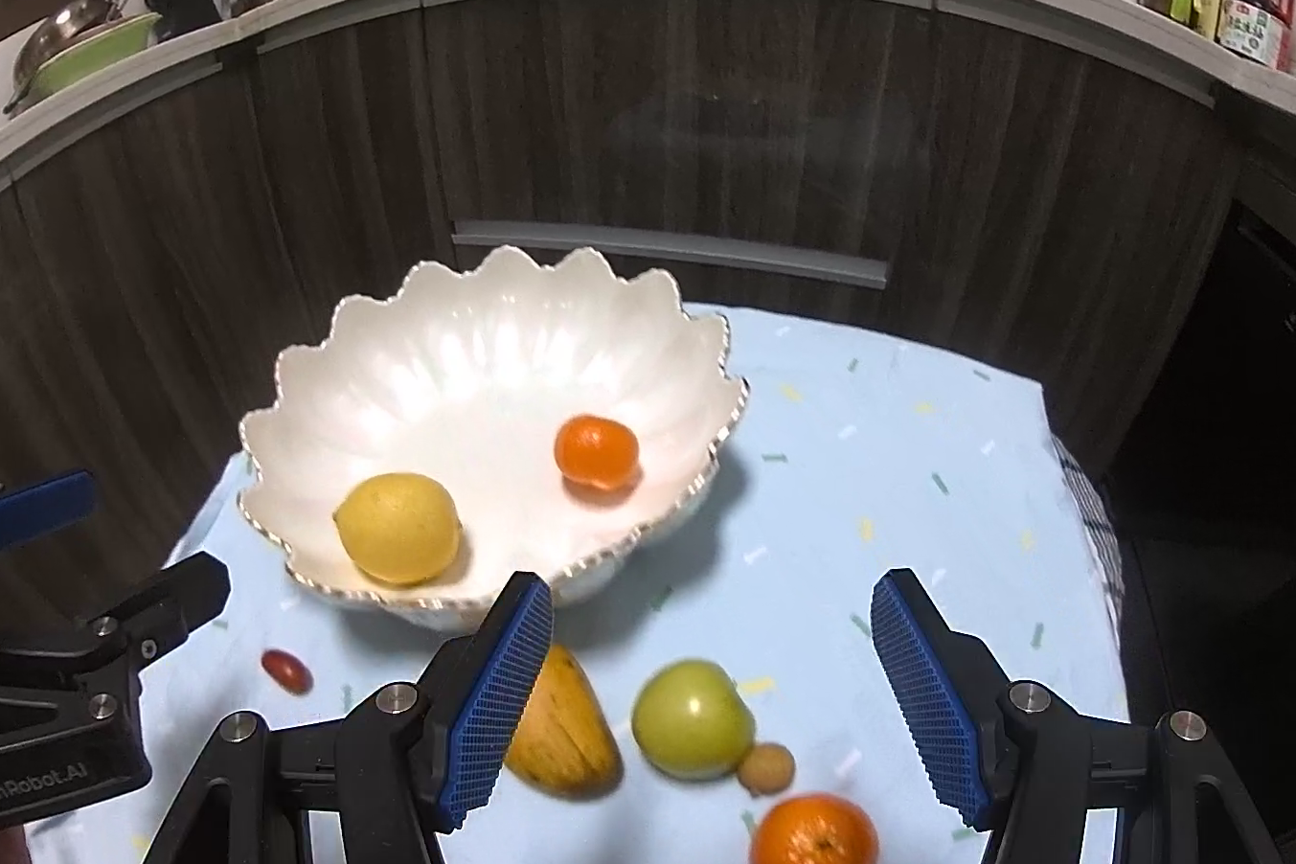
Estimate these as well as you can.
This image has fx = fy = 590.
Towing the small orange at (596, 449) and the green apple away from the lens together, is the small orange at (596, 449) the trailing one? No.
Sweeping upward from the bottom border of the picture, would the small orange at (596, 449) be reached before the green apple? No.
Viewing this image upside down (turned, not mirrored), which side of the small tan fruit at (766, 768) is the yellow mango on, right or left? Right.
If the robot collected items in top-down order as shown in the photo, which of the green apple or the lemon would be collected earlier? The lemon.
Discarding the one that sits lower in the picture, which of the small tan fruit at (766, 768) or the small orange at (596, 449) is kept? The small orange.
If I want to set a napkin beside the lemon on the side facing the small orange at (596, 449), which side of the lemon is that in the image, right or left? Right.
